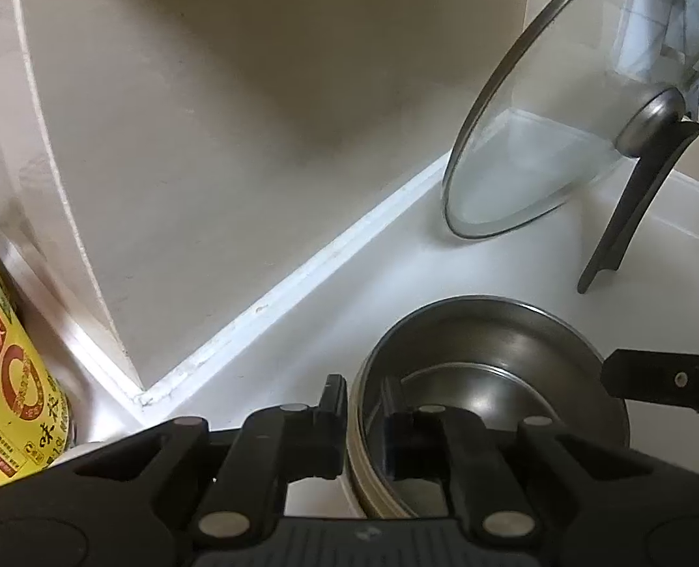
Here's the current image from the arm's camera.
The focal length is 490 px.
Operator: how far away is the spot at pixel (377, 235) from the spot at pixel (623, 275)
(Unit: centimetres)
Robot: roughly 23.5 cm
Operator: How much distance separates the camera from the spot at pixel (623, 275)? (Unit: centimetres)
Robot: roughly 38.5 cm
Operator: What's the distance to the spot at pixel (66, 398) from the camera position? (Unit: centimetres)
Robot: roughly 25.4 cm
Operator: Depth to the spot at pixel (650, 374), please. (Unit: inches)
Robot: roughly 5.0 in
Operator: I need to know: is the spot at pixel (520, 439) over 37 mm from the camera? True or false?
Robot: true
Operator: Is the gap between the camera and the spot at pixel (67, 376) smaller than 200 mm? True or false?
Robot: false
